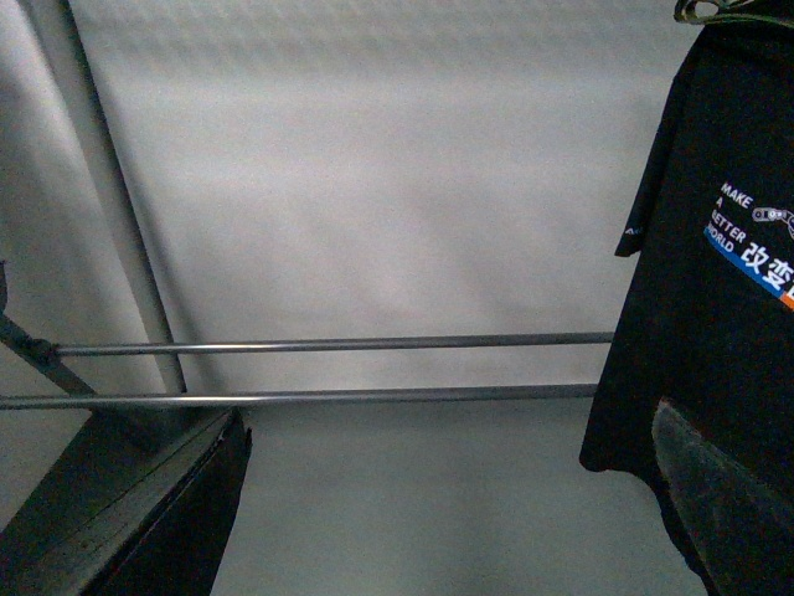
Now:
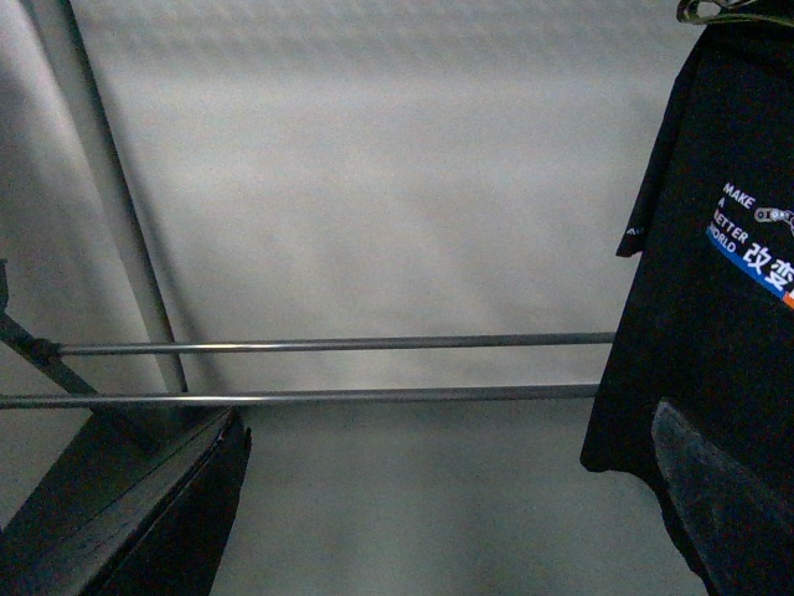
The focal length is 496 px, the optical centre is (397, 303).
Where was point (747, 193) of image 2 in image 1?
[745, 192]
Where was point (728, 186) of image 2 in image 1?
[726, 186]
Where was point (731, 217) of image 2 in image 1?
[729, 217]
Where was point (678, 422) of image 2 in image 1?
on the gripper
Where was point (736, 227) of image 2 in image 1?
[734, 227]
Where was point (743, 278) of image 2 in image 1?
[741, 278]
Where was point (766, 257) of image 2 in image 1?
[763, 257]
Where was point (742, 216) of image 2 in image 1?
[740, 216]
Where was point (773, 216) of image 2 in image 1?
[771, 216]
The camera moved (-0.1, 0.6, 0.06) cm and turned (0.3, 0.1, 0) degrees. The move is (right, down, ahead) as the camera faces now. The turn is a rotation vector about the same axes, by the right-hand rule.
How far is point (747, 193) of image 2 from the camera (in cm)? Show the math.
Same point in image 1: (745, 192)
Lens distortion: small
Corrected for the turn = (745, 192) rotated by (-0.3, -0.1, 0) degrees = (743, 195)
Parallax in x = 743 - 747 = -4 px, too small to triangulate
Estimated depth ≈ 57.0 cm
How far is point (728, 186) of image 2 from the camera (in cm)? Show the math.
Same point in image 1: (726, 186)
Lens distortion: small
Corrected for the turn = (726, 186) rotated by (-0.3, -0.1, 0) degrees = (724, 189)
Parallax in x = 724 - 728 = -4 px, too small to triangulate
Estimated depth ≈ 59.1 cm
